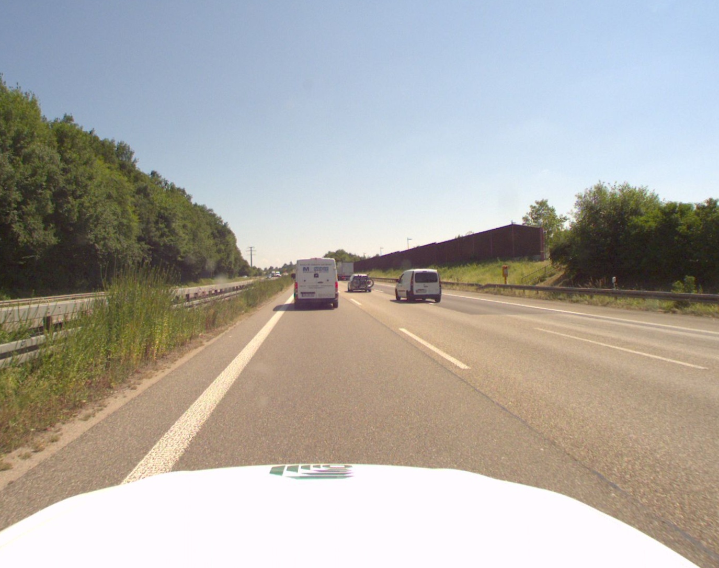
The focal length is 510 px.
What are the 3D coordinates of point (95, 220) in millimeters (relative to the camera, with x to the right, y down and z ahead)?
(-27781, -6552, 50352)

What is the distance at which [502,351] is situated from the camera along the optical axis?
406 inches

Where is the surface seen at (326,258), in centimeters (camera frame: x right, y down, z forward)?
(-152, -108, 2140)

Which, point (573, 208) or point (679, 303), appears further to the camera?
point (573, 208)

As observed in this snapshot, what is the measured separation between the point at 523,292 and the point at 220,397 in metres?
30.7

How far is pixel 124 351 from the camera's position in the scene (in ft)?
26.9

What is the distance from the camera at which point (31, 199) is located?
39.1 meters

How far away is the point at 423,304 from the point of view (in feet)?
84.5

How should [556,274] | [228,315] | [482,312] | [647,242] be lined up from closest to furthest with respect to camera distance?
[228,315], [482,312], [647,242], [556,274]

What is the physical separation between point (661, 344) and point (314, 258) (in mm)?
13080

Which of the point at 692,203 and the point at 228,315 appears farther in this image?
the point at 692,203

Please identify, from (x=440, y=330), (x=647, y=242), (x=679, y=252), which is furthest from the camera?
(x=647, y=242)

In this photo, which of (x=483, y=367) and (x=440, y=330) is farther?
(x=440, y=330)

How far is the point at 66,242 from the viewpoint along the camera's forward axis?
153 feet

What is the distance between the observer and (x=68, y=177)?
4294 centimetres

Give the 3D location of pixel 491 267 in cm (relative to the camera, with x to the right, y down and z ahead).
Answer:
(1321, -169, 5388)

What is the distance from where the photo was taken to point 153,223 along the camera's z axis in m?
75.6

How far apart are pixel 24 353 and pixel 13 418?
1.56m

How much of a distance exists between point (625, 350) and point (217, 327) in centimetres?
1021

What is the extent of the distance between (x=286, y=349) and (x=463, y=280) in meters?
41.3

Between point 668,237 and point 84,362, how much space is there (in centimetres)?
2681

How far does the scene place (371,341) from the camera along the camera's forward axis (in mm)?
11656

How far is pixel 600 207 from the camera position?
102ft
